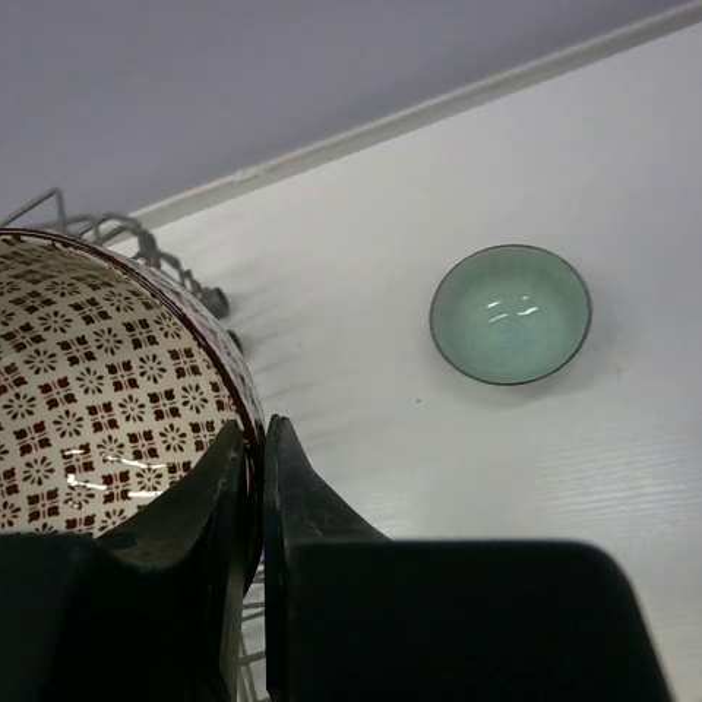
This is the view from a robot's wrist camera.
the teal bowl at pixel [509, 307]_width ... 11.1 cm
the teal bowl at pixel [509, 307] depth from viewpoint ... 45.2 cm
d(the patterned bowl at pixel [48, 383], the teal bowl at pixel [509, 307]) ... 37.3 cm
